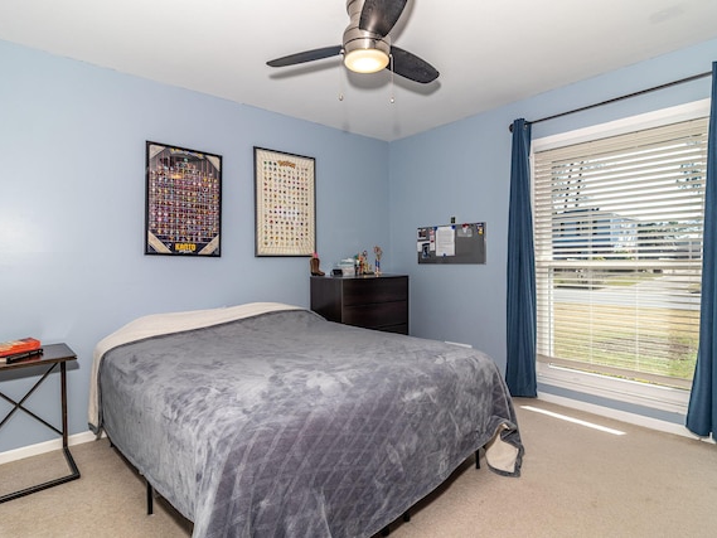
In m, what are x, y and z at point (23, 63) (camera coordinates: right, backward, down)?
(-2.10, -2.53, -1.29)

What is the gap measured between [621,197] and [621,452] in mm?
1774

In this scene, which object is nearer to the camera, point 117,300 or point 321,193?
point 117,300

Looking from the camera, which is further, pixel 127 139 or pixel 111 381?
pixel 127 139

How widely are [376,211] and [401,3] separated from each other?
2.97 metres

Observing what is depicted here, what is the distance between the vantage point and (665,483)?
7.05 feet

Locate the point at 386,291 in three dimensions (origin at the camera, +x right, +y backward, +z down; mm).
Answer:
(271, -3983, 222)

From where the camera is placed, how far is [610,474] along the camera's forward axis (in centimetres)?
224

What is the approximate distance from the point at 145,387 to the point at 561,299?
3126mm

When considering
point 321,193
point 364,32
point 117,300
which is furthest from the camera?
point 321,193

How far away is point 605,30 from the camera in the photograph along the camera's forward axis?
2.48 metres

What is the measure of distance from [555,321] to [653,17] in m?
2.20

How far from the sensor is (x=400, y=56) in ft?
6.79

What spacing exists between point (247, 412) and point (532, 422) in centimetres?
236

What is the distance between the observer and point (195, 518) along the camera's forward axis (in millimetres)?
1296

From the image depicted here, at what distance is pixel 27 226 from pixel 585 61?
3884mm

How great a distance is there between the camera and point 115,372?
2.24 m

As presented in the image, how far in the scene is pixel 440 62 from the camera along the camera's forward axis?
113 inches

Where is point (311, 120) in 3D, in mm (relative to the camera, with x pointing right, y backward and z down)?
(-456, -3953, -1452)

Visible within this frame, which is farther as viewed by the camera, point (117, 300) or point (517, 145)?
point (517, 145)

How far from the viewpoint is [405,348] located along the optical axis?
7.49ft

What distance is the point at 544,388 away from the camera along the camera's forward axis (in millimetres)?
3468

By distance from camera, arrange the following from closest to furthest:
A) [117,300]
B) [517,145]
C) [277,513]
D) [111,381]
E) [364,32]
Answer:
[277,513]
[364,32]
[111,381]
[117,300]
[517,145]
